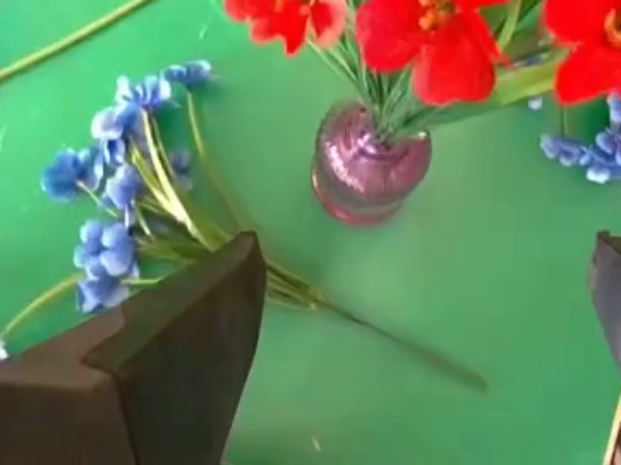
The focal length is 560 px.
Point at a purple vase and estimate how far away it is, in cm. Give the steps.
Position in the image: (369, 165)
Edges: (316, 145), (412, 191)
Size in the image = √((412 - 316)² + (191 - 145)²) = 106 px
True size ≈ 5.4 cm
Distance from the camera = focal length · true size / size in the image = 560 · 5.4 / 106 = 28.5 cm
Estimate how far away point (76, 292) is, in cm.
32.6
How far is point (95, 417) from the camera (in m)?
0.053
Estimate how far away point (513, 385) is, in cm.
35.4
